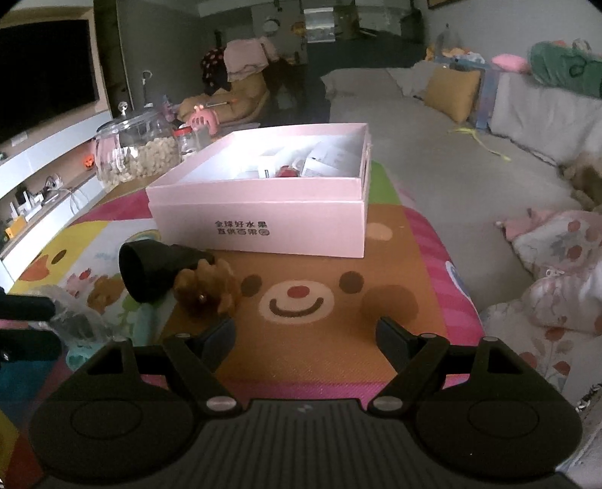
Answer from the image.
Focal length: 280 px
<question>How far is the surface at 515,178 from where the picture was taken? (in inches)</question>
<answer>approx. 18.7in</answer>
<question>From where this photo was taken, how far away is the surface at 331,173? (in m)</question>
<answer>approx. 0.290m</answer>
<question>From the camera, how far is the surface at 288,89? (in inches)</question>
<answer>approx. 118.6in</answer>
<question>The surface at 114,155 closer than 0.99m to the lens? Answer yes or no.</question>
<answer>yes</answer>
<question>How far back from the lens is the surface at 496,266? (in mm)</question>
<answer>approx. 293mm</answer>
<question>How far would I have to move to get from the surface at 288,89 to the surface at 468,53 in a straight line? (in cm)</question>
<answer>approx. 231.8cm</answer>
